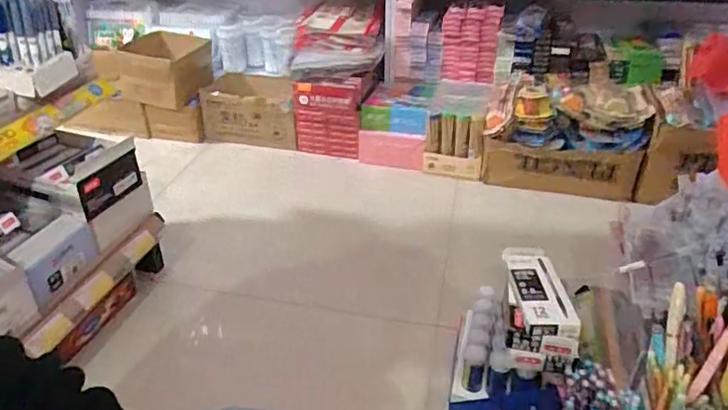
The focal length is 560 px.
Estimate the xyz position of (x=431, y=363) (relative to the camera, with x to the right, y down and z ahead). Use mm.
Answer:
(118, 280, 1007)

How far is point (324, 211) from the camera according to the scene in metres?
1.455

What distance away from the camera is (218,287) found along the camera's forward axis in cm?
118.7

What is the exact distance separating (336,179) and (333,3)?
56.9cm

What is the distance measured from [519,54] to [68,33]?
1170 millimetres

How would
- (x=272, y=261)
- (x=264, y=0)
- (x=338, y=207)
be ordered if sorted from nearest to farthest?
(x=272, y=261) < (x=338, y=207) < (x=264, y=0)

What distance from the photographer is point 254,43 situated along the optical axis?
186.4cm

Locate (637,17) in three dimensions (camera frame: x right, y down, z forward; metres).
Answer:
(0.730, -0.503, 1.532)

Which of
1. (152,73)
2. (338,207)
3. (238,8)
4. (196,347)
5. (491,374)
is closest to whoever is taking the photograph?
(491,374)

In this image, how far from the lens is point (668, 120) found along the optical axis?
1.369 m

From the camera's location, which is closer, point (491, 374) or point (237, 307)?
point (491, 374)

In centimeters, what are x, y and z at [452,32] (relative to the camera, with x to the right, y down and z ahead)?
(25.5, -50.0, 162.1)

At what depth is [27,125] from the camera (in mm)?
841

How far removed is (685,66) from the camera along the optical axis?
1.557 metres

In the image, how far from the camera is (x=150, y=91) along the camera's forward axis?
171.3 centimetres

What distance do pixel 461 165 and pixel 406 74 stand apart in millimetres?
356

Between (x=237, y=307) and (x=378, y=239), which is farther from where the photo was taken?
(x=378, y=239)

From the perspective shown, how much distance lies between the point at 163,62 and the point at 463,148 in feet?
3.099

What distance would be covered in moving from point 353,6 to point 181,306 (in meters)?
1.011

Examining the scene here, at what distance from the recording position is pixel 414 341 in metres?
1.073

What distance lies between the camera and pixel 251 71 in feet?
6.086

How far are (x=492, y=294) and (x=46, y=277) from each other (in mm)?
754

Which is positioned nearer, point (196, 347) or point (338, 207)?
point (196, 347)
